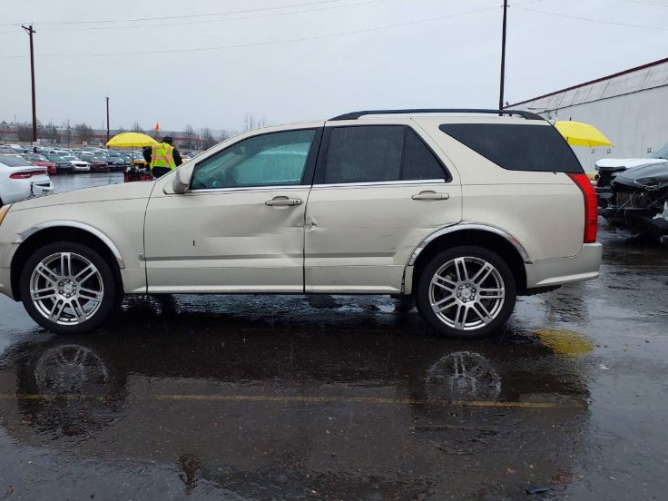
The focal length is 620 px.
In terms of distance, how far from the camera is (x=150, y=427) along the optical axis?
11.8 ft

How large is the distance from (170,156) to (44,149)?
40440mm

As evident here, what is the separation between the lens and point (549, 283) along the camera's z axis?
5175mm

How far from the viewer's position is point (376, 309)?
20.7 feet

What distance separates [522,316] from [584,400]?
6.85 ft

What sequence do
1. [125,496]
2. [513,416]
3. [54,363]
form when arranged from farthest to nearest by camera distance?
[54,363]
[513,416]
[125,496]

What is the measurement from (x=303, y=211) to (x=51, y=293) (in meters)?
2.27

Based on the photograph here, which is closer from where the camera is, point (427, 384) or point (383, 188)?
point (427, 384)

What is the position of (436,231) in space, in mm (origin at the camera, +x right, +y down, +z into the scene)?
(828, -151, 5075)

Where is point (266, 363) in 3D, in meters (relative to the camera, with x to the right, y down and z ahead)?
(-0.51, 0.85, 4.68)

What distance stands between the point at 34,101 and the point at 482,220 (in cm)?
4753

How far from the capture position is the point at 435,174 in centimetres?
520

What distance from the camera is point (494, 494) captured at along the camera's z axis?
2984 millimetres

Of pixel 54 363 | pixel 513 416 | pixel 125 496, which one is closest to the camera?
pixel 125 496

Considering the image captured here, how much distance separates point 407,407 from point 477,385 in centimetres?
66

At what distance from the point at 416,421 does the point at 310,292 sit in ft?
5.70

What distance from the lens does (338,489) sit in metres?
2.99

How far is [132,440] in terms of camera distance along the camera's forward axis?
345 cm

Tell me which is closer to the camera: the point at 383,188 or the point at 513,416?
the point at 513,416

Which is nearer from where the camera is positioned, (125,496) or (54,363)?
(125,496)

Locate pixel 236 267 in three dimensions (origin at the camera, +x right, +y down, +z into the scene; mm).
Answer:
(-808, 139, 5135)

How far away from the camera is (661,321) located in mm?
5959

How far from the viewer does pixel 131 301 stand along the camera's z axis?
6605mm
